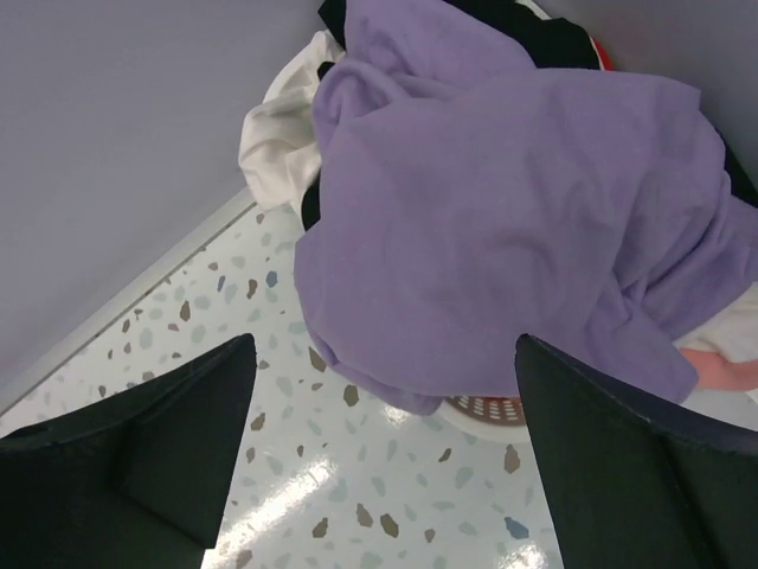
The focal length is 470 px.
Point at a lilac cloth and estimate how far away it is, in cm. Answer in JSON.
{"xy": [506, 198], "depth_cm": 22.0}
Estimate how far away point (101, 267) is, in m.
0.442
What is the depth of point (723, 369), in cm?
27.6
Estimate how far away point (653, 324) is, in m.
0.255
